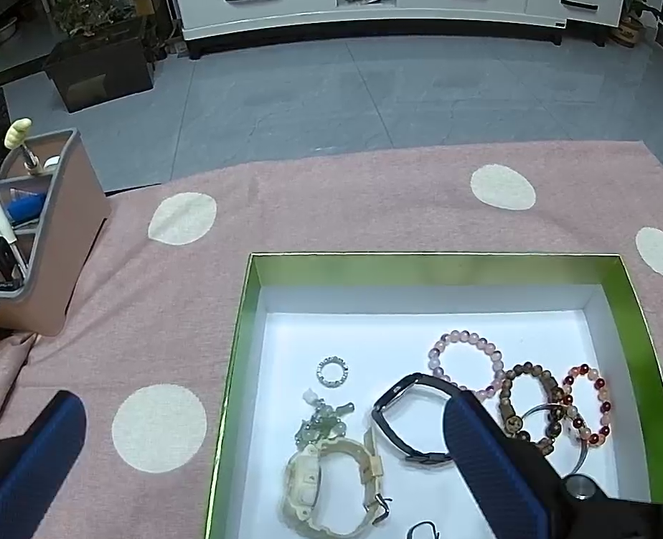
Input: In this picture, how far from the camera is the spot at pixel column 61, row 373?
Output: 302 mm
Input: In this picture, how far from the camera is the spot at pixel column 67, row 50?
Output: 1281 mm
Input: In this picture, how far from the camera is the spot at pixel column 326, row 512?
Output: 247 mm
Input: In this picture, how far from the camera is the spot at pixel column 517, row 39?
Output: 1685 mm
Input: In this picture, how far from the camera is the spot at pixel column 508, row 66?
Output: 1514 mm
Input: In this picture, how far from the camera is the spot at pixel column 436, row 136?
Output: 1221 mm
